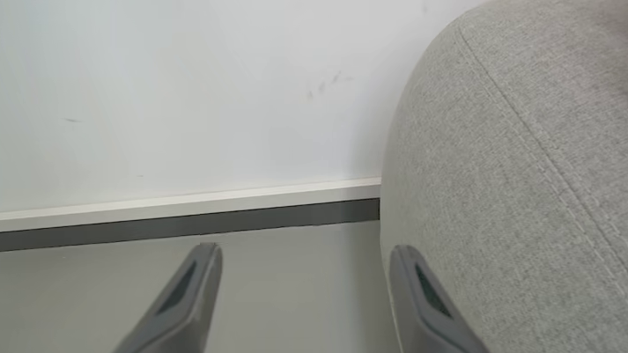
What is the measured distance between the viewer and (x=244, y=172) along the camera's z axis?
0.552 metres

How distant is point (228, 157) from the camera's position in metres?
0.535

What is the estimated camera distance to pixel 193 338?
0.263 ft

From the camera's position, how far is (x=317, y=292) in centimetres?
51.4

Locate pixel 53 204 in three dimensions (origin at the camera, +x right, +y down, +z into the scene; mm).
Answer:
(-351, 37, 565)

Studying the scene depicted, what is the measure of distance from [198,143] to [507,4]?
363 mm

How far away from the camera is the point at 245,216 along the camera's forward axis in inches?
23.19

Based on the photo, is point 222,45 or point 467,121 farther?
point 222,45

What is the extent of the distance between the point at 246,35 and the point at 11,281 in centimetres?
44.7

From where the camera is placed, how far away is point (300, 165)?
547 millimetres

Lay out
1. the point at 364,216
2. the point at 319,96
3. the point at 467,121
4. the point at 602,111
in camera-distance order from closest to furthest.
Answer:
the point at 602,111, the point at 467,121, the point at 319,96, the point at 364,216

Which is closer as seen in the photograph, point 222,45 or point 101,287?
point 222,45

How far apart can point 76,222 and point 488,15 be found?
1.783ft

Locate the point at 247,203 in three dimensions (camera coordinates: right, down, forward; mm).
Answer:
(-90, 36, 565)

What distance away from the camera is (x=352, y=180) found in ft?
1.855

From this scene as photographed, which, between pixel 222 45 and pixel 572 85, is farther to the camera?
pixel 222 45

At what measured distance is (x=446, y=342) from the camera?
0.074 metres

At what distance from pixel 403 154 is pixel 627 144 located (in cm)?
14.5

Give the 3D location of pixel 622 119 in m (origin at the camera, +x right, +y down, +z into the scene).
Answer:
(0.117, -0.022, 0.166)

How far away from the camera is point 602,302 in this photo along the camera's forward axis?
0.128m

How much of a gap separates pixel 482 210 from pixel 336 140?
0.346 meters

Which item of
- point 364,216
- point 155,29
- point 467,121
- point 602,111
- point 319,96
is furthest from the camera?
point 364,216

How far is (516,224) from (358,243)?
0.412 metres
